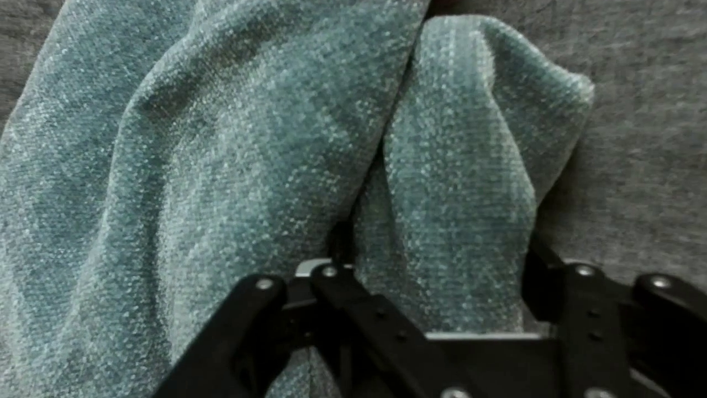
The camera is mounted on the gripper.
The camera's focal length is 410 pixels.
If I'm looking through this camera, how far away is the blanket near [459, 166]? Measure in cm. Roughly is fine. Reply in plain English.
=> Looking through the camera, the blanket near [459, 166] is about 14 centimeters away.
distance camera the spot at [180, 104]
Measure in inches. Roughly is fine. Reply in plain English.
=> The depth of the spot at [180, 104] is 7 inches.
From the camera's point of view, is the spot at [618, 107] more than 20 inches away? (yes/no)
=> No
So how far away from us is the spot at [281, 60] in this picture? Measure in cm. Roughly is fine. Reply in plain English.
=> Looking through the camera, the spot at [281, 60] is about 16 centimeters away.
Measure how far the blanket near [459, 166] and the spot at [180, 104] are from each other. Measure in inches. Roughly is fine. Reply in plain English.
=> As the crow flies, the blanket near [459, 166] to the spot at [180, 104] is 5 inches.
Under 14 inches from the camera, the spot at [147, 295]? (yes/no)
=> Yes
